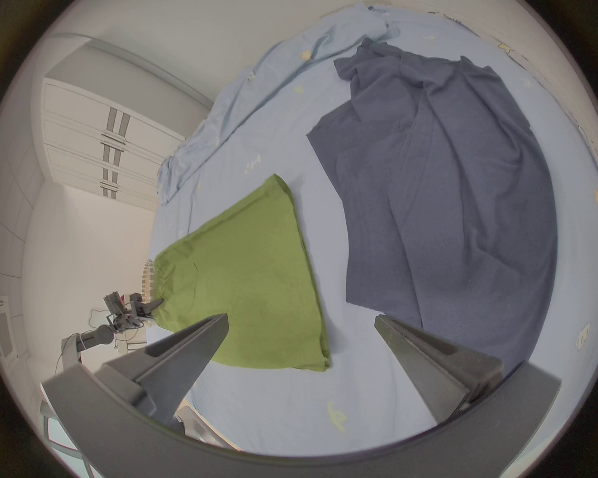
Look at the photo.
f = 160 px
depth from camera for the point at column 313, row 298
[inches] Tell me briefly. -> Maybe 7.1 inches.
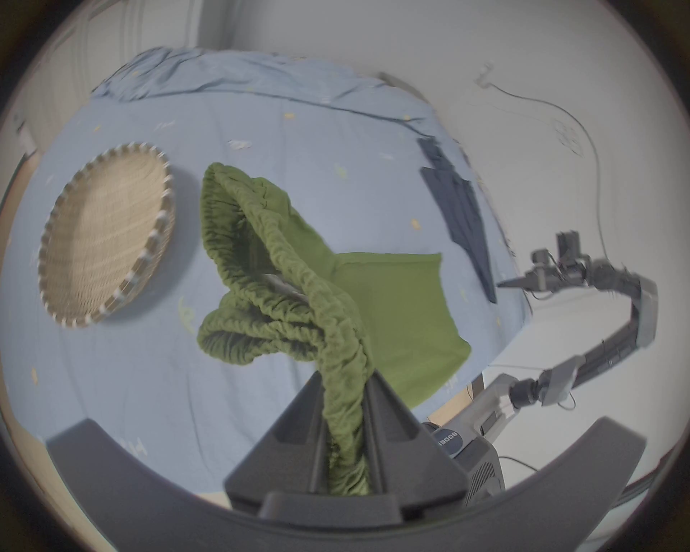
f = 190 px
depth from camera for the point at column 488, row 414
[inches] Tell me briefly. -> Maybe 13.3 inches.
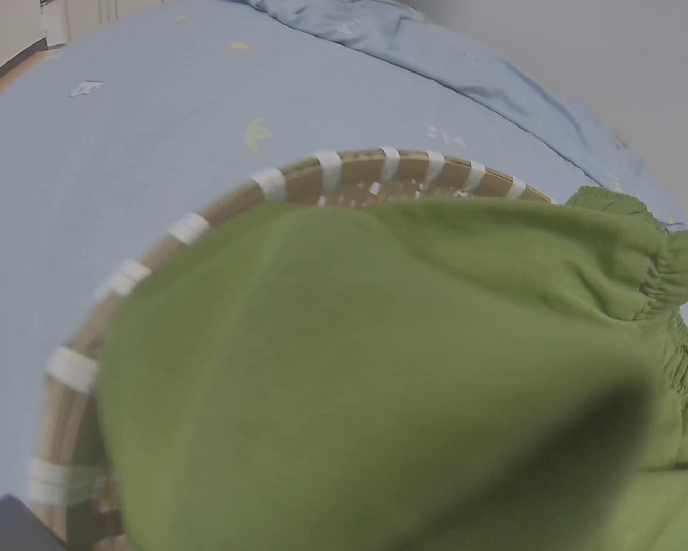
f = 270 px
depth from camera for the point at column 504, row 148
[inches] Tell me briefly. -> Maybe 12.0 inches.
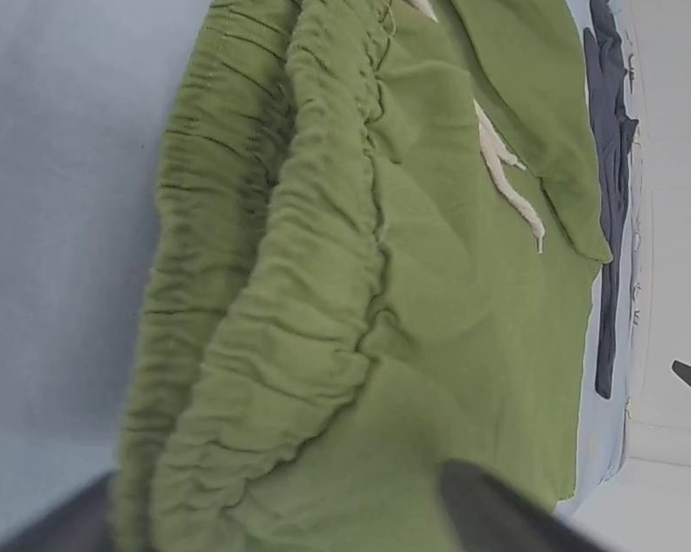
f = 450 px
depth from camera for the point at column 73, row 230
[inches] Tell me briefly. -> Maybe 3.4 inches.
